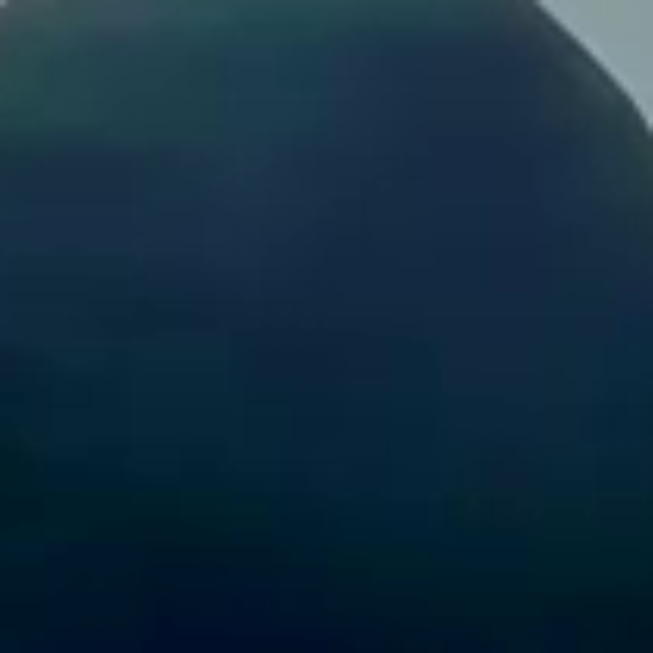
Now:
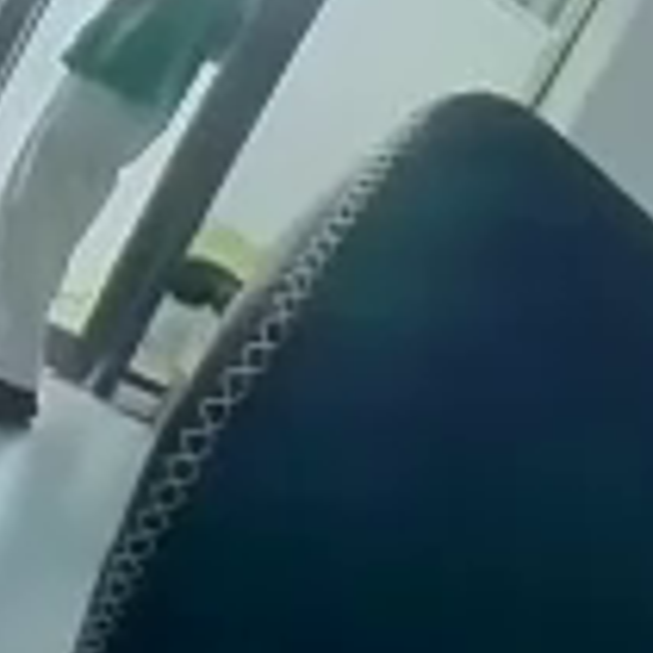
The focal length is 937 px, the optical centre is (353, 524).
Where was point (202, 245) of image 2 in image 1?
hidden
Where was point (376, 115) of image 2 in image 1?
out of view
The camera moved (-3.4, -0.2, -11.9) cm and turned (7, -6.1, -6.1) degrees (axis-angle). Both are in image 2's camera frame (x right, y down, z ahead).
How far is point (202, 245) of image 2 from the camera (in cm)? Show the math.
Match in image 1: hidden, so can't triangulate
Estimated depth ~ 314.1 cm
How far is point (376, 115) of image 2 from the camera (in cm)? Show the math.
Match in image 1: out of view, so can't triangulate
Estimated depth ~ 318.2 cm
